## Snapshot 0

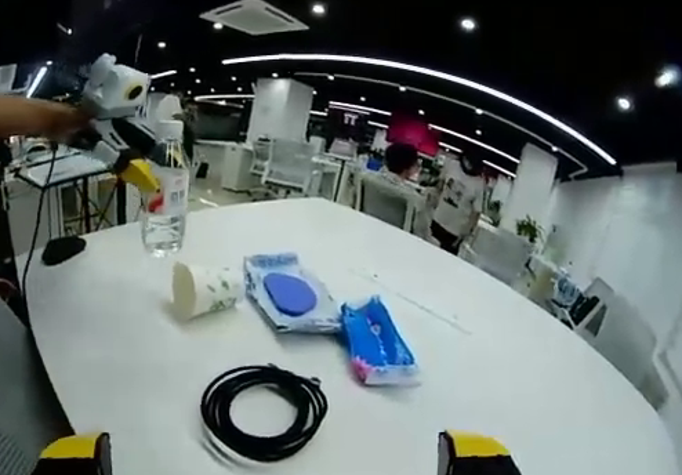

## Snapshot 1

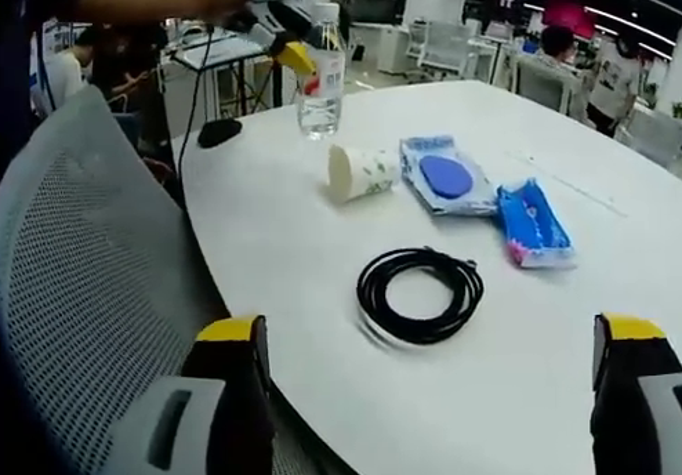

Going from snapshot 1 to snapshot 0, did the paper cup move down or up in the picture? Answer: down
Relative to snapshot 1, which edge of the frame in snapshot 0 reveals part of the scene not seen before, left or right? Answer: right
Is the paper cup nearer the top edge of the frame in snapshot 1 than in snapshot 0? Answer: yes
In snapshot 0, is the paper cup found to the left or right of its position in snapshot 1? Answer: left
